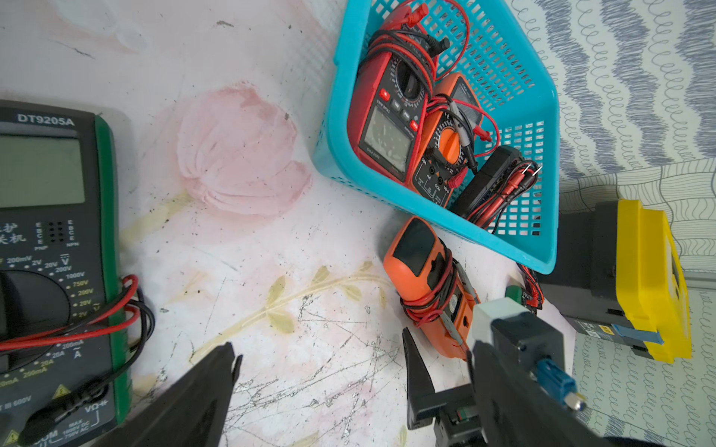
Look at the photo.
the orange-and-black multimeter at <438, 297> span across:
3.4 inches
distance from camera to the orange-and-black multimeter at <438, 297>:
10.7 inches
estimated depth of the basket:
13.5 inches
